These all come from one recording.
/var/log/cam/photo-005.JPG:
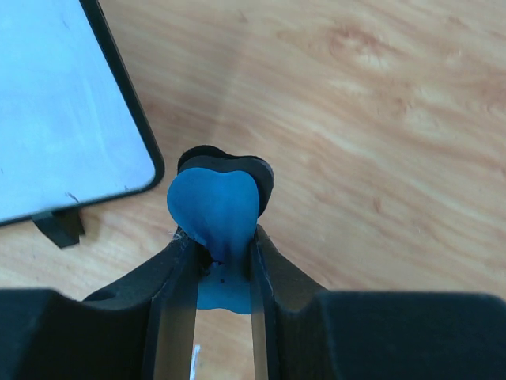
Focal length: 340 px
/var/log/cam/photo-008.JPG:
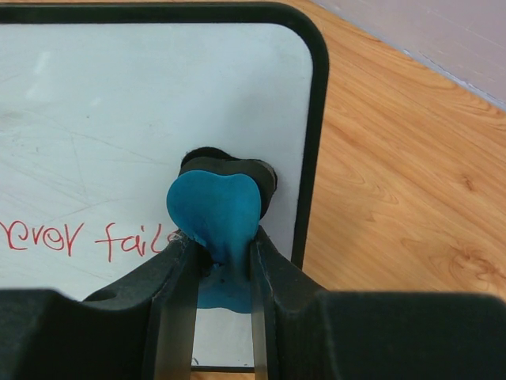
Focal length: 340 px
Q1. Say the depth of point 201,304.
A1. About 0.132 m.

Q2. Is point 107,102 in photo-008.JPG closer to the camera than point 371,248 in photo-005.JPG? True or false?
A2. True.

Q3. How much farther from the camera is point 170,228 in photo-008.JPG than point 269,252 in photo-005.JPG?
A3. 0.046 m.

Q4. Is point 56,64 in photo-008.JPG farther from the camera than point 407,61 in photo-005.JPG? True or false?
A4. False.

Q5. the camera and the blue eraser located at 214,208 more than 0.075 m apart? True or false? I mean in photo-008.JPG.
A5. True.

